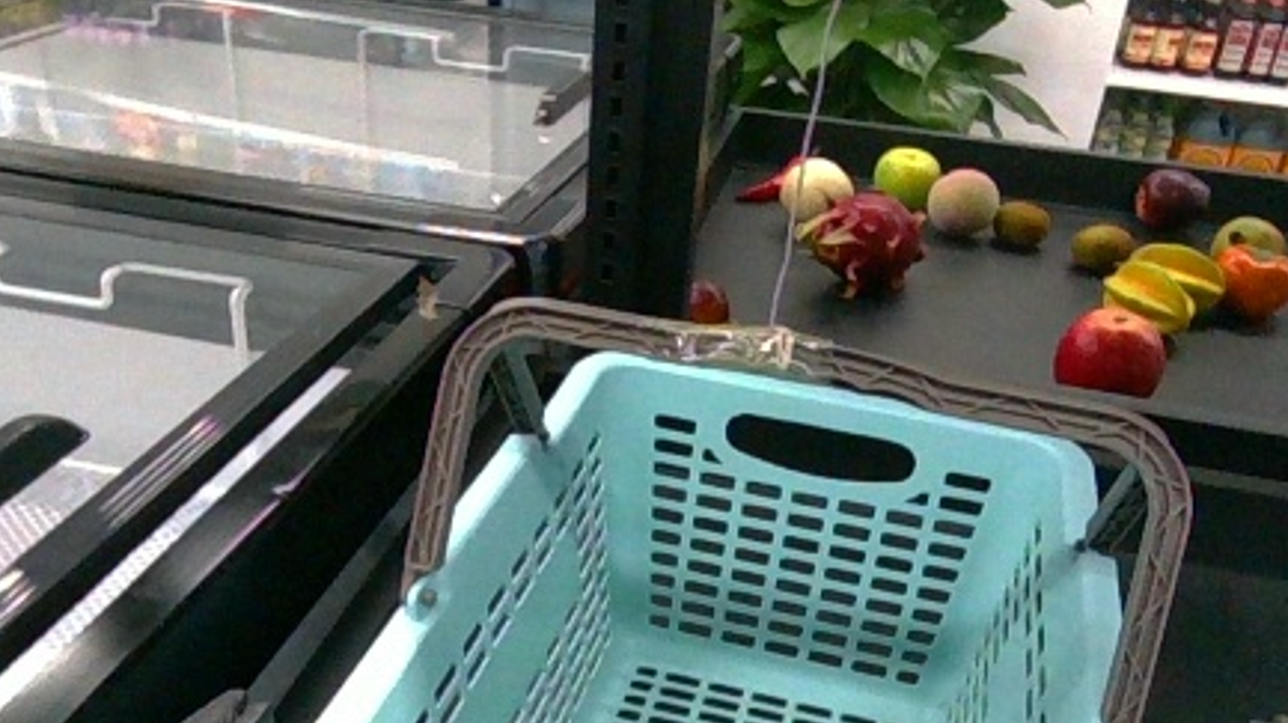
If the red apple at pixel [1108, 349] tows the dragon fruit at pixel [864, 236] behind it, which way is the pair heading in the image, right or left? right
To put the red apple dead centre, is aiming the camera a bit more to the right the correct fix? yes
